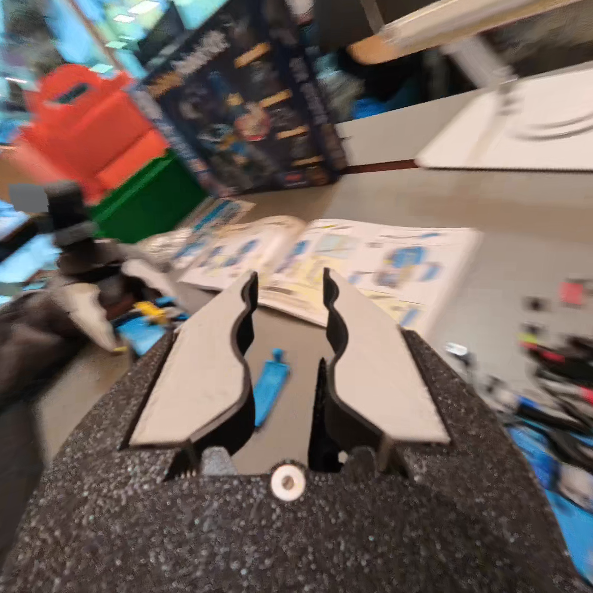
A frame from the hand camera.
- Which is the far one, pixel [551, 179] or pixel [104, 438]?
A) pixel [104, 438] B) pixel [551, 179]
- B)
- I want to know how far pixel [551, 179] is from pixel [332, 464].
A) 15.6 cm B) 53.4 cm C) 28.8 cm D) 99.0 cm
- C)
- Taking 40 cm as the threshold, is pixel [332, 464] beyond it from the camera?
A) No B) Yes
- A)
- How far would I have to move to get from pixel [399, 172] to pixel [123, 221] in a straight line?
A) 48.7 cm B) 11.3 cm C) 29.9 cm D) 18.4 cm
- A)
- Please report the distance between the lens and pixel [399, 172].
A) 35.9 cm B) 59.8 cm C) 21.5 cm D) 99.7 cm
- A)
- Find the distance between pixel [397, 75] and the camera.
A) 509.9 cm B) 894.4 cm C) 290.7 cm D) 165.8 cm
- D)
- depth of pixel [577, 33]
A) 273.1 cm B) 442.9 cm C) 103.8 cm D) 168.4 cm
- D)
